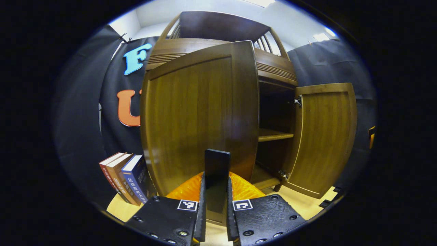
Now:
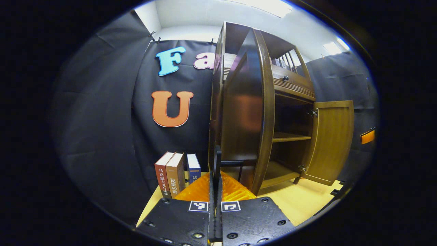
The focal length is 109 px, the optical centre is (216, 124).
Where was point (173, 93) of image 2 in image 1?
[136, 91]
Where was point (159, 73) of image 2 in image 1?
[125, 73]
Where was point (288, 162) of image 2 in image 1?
[267, 165]
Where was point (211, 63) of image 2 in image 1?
hidden
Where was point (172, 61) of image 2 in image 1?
[138, 59]
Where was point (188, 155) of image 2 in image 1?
[134, 156]
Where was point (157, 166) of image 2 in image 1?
[101, 165]
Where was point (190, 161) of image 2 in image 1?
[128, 164]
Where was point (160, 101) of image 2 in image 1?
[124, 100]
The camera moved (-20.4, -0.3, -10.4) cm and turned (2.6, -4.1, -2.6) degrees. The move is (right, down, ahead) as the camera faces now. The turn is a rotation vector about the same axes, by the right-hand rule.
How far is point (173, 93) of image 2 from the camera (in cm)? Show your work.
In image 1: (136, 91)
Lens distortion: too large to triangulate
Depth ≈ 77.0 cm
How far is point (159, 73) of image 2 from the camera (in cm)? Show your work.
In image 1: (125, 73)
Lens distortion: too large to triangulate
Depth ≈ 71.6 cm
